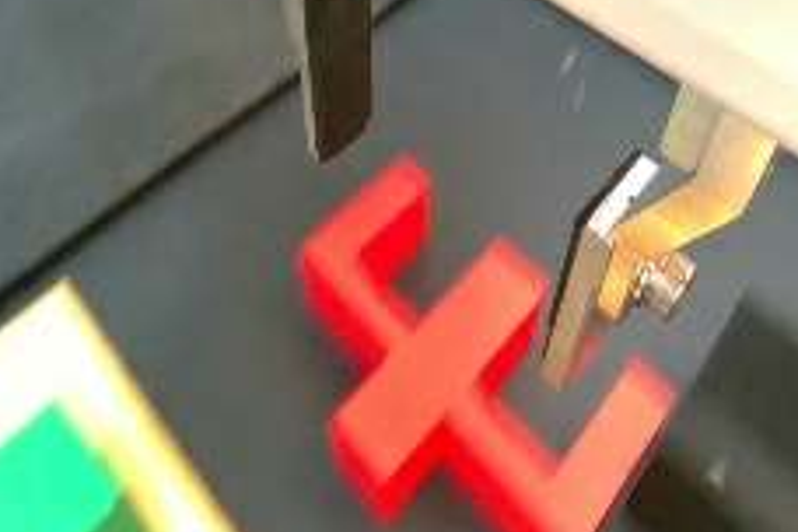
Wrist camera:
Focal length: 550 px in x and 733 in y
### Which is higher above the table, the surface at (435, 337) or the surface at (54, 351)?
The surface at (54, 351).

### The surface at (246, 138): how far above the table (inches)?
~0.0 inches.

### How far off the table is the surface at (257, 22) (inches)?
~1.2 inches.

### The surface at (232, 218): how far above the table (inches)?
~0.0 inches.

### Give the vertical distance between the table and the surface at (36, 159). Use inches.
~1.3 inches.

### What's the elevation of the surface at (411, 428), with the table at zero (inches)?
~1.2 inches.

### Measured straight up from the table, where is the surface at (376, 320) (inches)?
~1.2 inches.

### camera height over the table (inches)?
~8.6 inches.

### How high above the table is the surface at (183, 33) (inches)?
~1.6 inches.

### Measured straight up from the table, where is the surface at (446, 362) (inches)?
~1.2 inches.

